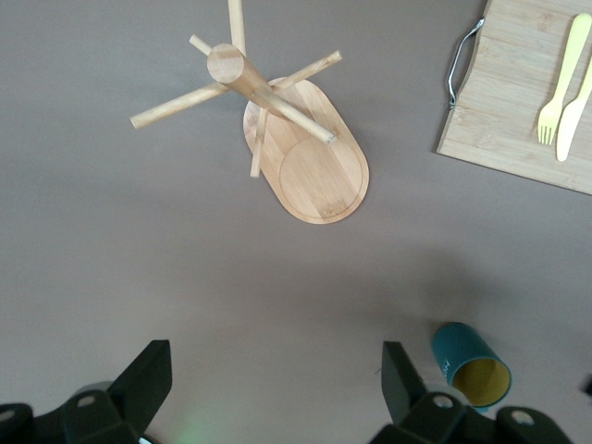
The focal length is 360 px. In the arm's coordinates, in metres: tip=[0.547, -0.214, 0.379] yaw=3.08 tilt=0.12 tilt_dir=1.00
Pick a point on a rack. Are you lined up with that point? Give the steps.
Rack: at (296, 139)
Going straight down, the gripper lands at: (306, 219)
Offset right in the picture ≈ -0.012 m
Offset up in the picture ≈ 0.117 m
Picture right, in the arm's axes = (cos(yaw), sin(yaw)) = (cos(3.08), sin(3.08)) = (-0.998, 0.062)
Picture up, in the arm's axes = (-sin(yaw), cos(yaw)) = (-0.062, -0.998)
Move = offset right × picture right + offset up × picture up = -0.012 × (-0.998, 0.062) + 0.117 × (-0.062, -0.998) = (0.005, -0.118) m
New position = tip + move = (0.547, -0.214) + (0.005, -0.118) = (0.552, -0.332) m
Distance to move = √(0.005² + (-0.118)²) = 0.118 m
Lined up (within 0.02 m)? 0.118 ≥ 0.02, so no
